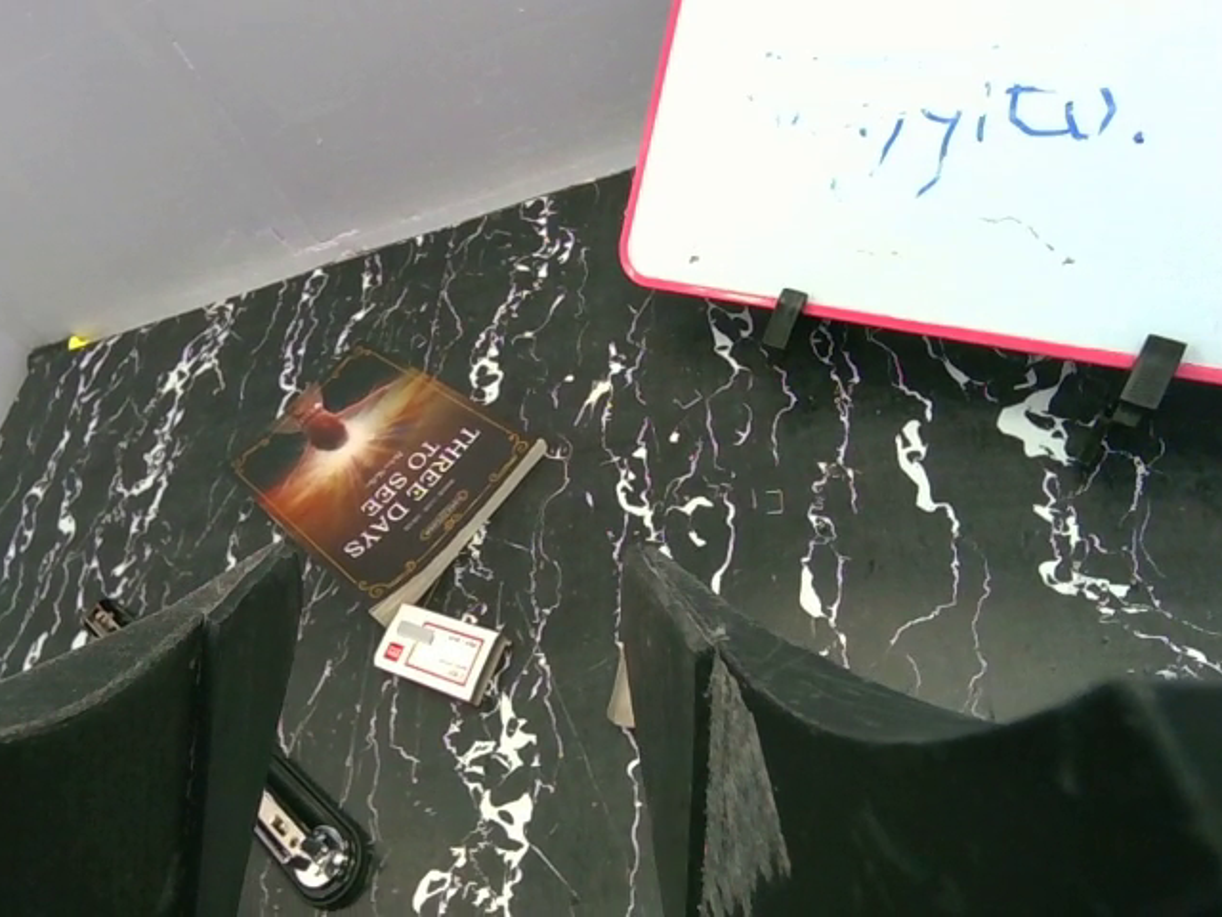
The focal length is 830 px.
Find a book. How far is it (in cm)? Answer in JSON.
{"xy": [382, 467], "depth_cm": 54.3}
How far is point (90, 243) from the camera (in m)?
0.780
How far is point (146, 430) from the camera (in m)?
0.715
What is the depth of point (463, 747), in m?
0.421
